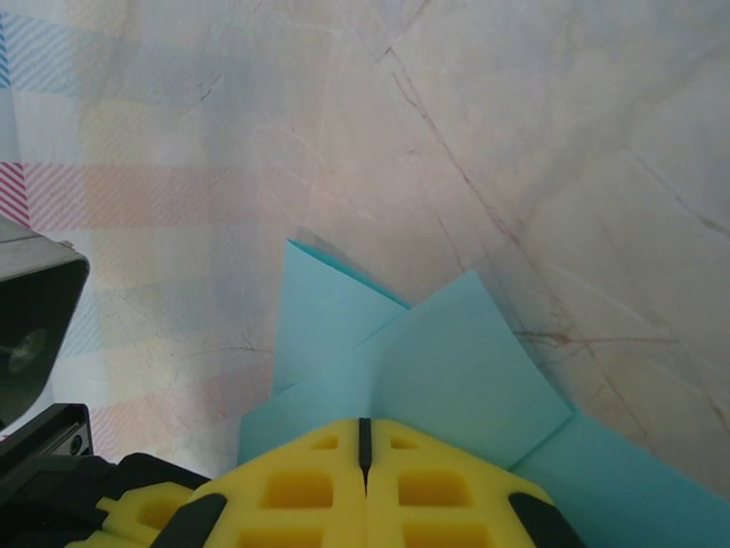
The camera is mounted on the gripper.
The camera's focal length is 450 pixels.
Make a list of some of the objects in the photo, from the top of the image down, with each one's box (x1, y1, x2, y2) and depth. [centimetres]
folded light blue paper: [273, 241, 408, 394], 10.3 cm
folded light blue paper: [240, 272, 571, 467], 7.9 cm
folded light blue paper: [512, 412, 730, 548], 6.1 cm

